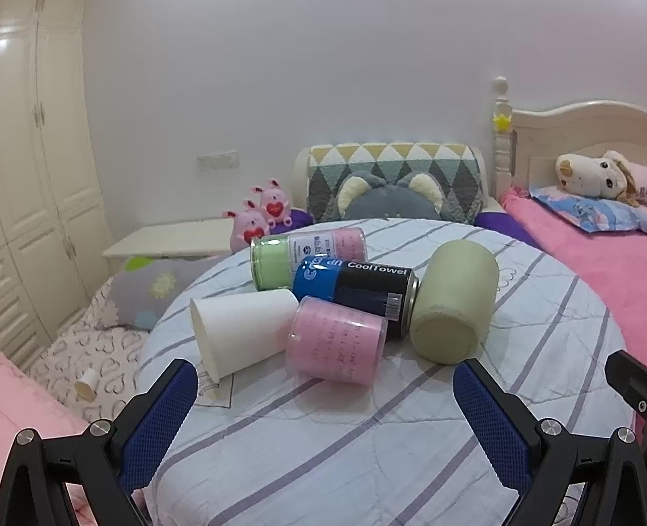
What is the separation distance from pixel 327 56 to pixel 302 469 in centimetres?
133.8

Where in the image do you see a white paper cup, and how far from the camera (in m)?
(241, 331), 0.228 m

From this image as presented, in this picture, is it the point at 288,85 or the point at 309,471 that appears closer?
the point at 309,471

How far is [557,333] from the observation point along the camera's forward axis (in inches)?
9.35

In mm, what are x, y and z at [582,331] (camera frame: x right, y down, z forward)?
(265, 68, 232)

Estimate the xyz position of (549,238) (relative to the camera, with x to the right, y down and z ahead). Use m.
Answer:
(0.694, -0.081, 0.775)

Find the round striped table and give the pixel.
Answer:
[330, 444]

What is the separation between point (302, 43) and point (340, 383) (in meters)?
1.313

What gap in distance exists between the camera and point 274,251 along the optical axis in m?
0.348

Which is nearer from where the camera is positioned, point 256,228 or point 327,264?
point 327,264

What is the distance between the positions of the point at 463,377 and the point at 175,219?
1752 millimetres

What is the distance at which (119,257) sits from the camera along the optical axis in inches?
51.27

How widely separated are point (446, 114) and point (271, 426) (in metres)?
1.269

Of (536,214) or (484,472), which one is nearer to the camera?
(484,472)

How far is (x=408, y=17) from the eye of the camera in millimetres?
932

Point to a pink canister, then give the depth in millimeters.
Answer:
(335, 341), 216 millimeters

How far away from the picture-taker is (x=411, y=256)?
1.390 ft

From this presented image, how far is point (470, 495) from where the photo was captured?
0.131 m

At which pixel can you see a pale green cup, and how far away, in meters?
[454,308], 0.219 meters

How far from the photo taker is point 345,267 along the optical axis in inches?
11.15

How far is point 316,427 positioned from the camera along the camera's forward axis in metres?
0.197
